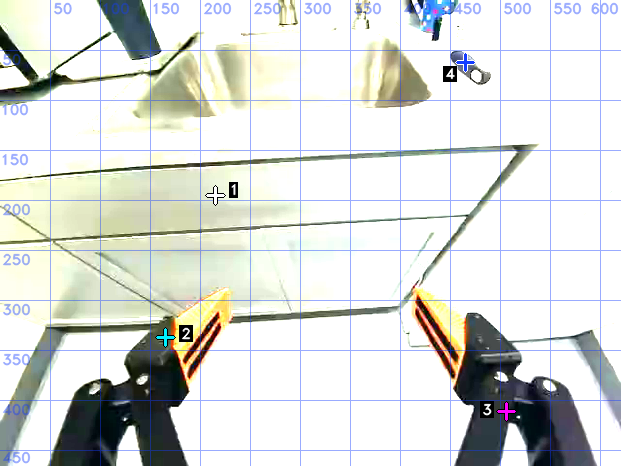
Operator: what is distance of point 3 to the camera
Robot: Point 3 is at a depth of 3.6 inches.
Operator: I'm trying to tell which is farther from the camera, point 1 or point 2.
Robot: Between point 1 and point 2, the more distant from the lens is point 1.
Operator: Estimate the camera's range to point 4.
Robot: The depth at point 4 is 16.4 inches.
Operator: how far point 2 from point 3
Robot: Point 3 lies at a distance from point 2 of about 6.2 inches.
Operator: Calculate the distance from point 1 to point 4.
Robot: The distance separating point 1 and point 4 is roughly 20.2 inches.
